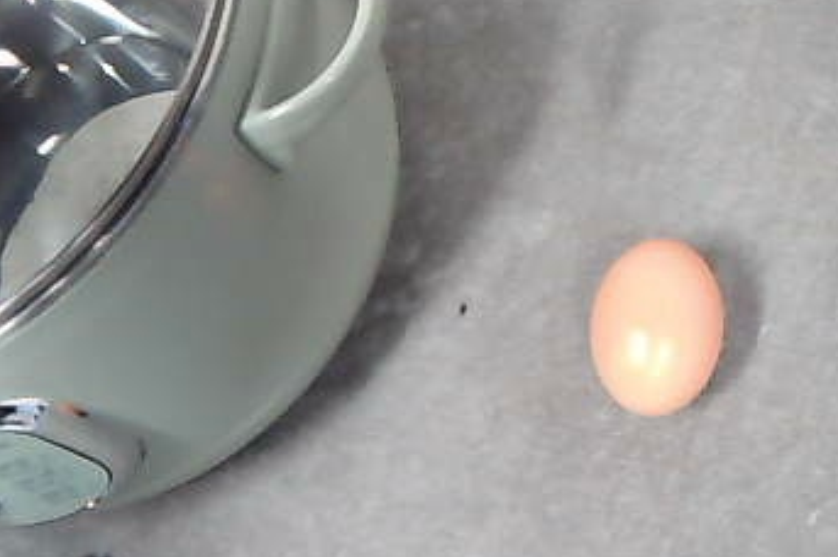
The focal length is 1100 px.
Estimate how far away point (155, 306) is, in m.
0.31
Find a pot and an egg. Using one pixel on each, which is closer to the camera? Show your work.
Pot: pixel (59, 199), depth ≈ 44.3 cm
Egg: pixel (658, 316), depth ≈ 34.4 cm
Compare the depths: 34.4 < 44.3
Answer: egg
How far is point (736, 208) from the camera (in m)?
0.39
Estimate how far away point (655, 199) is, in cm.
39.8
